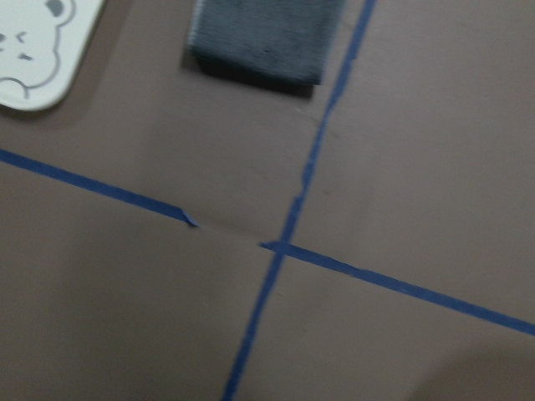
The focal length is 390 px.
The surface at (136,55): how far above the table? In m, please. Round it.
It's 0.00m up.
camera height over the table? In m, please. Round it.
It's 0.33m up.
